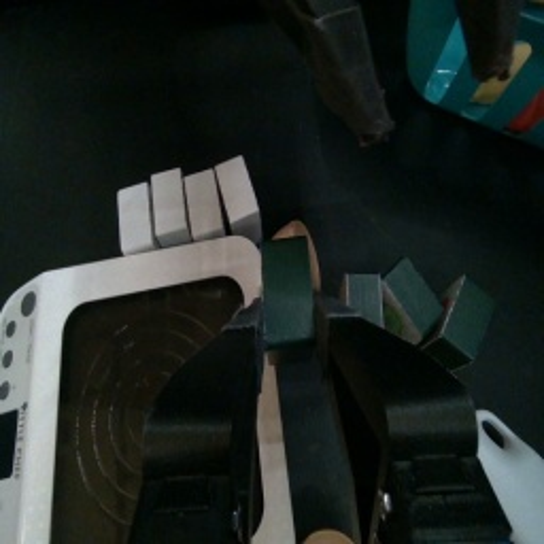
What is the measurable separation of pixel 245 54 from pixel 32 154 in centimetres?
19.5

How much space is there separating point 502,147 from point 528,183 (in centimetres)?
2.9

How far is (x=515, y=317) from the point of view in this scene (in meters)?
0.216

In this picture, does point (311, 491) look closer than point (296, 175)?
Yes

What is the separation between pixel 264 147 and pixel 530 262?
202 mm

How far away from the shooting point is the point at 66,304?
0.206 m

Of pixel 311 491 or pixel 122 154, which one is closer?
pixel 311 491

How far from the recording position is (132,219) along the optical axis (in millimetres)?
220

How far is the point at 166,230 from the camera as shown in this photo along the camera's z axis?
0.215 metres

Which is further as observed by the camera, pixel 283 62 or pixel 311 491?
pixel 283 62

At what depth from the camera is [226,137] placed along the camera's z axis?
27.5 cm

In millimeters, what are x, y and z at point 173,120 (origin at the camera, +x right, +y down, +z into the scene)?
(-84, -98, 283)

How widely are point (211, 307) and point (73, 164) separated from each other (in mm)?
162

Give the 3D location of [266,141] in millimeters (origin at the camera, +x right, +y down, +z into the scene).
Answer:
(-4, -80, 272)

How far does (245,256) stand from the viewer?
0.212 m

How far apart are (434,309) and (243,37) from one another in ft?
0.833

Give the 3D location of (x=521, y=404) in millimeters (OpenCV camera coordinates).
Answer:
(150, 59, 198)

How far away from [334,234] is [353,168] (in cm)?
4.9

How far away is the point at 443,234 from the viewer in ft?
0.780

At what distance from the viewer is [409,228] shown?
240 mm

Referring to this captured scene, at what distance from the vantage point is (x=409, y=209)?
24.6 cm
